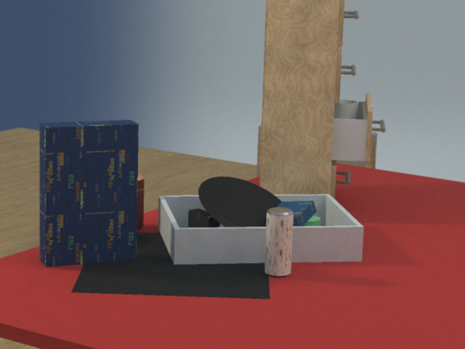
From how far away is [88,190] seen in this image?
2537 millimetres

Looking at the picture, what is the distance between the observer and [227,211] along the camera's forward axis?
2.714 m

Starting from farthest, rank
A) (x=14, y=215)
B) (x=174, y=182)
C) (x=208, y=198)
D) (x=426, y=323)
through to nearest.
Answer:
(x=174, y=182) → (x=14, y=215) → (x=208, y=198) → (x=426, y=323)

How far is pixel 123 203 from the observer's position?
2572mm

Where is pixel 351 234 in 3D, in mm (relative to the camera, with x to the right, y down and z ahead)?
(250, 126, 2637)

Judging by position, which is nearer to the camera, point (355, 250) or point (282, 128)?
point (355, 250)

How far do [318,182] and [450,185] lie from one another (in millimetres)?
596

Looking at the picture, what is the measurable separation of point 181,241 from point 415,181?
1.070m

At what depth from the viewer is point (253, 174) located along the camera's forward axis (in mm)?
7671

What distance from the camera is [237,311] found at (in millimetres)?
2302

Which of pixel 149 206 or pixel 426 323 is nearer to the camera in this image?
pixel 426 323

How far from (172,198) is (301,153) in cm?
32.9

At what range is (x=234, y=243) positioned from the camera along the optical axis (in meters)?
2.598

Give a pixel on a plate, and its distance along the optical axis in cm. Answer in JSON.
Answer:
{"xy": [236, 201], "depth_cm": 276.2}

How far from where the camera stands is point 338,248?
263.9 cm

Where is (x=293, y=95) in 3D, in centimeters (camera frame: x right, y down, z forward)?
(14.1, -18.3, 291.9)

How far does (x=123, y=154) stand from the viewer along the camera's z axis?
254.9 centimetres

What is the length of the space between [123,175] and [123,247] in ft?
0.499
